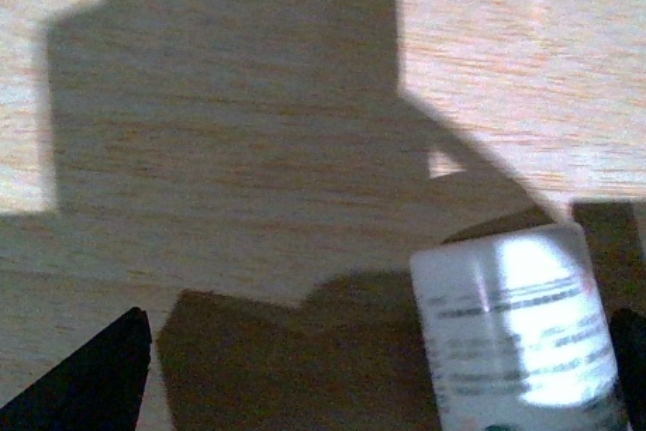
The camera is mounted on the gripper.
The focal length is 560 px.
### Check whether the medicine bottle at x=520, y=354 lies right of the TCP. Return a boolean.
True

